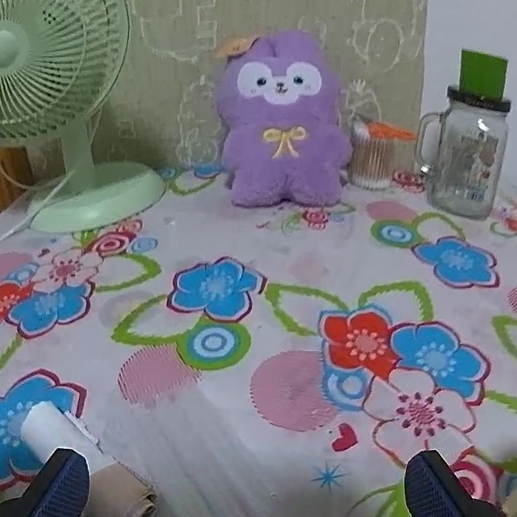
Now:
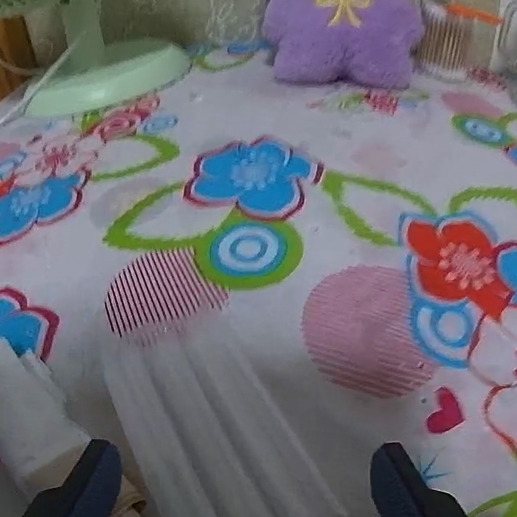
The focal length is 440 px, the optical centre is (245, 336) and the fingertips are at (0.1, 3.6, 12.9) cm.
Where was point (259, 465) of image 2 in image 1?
[226, 473]
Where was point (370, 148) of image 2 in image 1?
[303, 261]
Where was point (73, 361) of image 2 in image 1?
[100, 418]
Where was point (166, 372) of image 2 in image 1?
[165, 423]
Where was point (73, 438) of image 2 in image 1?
[105, 463]
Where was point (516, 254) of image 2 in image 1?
[407, 332]
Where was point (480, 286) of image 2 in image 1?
[375, 357]
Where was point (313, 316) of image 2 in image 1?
[257, 384]
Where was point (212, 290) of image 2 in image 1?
[191, 371]
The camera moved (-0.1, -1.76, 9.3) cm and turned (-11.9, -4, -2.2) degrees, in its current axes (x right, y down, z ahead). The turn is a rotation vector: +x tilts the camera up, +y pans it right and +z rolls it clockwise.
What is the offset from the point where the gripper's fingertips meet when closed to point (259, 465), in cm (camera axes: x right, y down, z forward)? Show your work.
Same point in image 1: (226, 473)
Lens distortion: small
Without the rotation = (226, 473) rotated by (11.9, 4, 2.2) degrees = (254, 377)
Parallax in y = 377 − 465 = -88 px
Pixels from centre = 377 − 336 = 41 px
Depth = (focal length × move down − pixels from centre × move ahead) ÷ parallax = (440 × (-1.76) − 41 × 9.3) ÷ (-88) = (-774.4 − 381.3) ÷ (-88) = -1155.7 ÷ (-88) = 13.1 cm
Right of the camera = (x − centre x) × depth ÷ focal length = (259 − 245) × 13.1 ÷ 440 = 0.4 cm
Down from the camera = (y − centre y) × depth ÷ focal length = (465 − 336) × 13.1 ÷ 440 = 3.8 cm
Offset = (right, down, depth) − fingertips = (0.4, 3.8, 13.1) − (0.1, 3.6, 12.9) = (0.3, 0.2, 0.2) cm
Would the fingertips close on that exact spot? yes
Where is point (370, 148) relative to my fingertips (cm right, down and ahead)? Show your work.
Same point in image 1: (303, 261)
Lens distortion: too large to triangulate
Estimated depth ≈ 25.1 cm
Right of the camera ≈ 7.9 cm
Down from the camera ≈ -11.9 cm
Offset = (right, down, depth) − fingertips = (7.9, -11.9, 25.1) − (0.1, 3.6, 12.9) = (7.8, -15.5, 12.2) cm
Would the fingertips close on that exact spot? no
